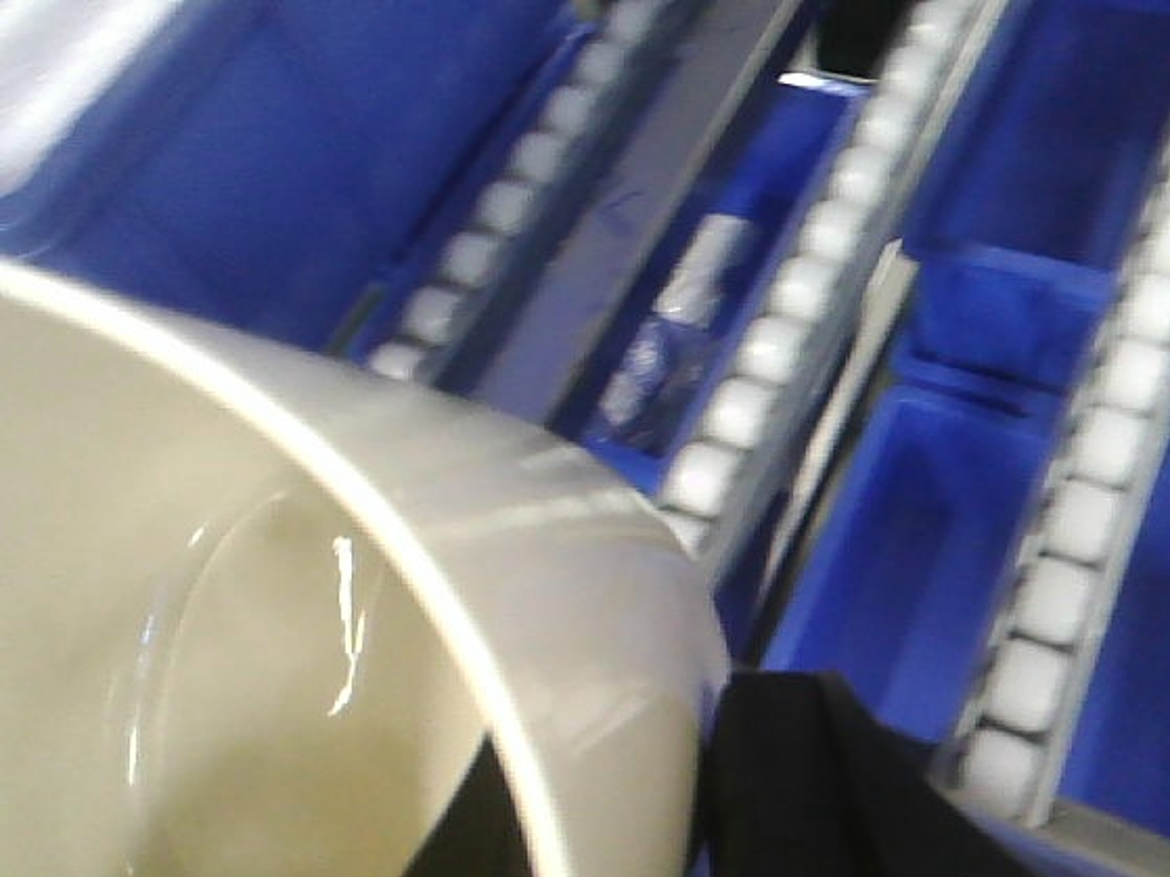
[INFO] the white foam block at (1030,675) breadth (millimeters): 24
